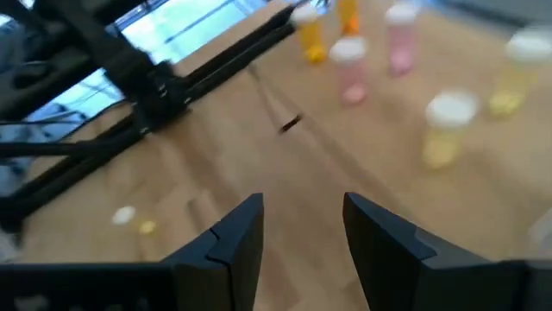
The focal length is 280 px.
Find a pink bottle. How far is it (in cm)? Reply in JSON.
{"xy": [348, 51], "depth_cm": 23.5}
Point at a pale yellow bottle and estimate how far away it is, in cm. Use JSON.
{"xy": [451, 111], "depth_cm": 17.6}
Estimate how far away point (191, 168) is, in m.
0.51
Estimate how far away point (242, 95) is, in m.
0.57
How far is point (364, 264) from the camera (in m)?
0.09
